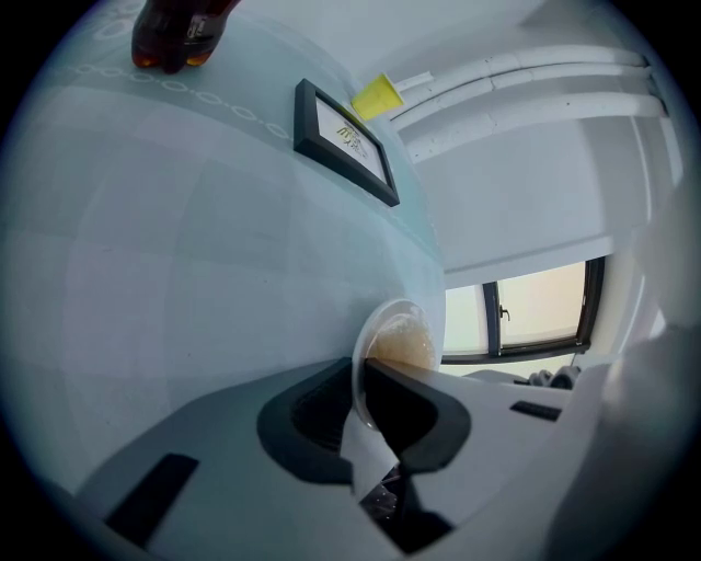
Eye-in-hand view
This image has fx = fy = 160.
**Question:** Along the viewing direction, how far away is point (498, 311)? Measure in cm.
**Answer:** It's about 96.9 centimeters away.

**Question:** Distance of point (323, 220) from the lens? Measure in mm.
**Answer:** The camera is 113 millimeters from point (323, 220).

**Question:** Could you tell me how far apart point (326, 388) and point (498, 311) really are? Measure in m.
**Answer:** Roughly 1.425 meters.

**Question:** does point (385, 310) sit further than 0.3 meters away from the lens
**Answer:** no

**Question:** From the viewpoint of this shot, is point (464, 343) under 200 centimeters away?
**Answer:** yes

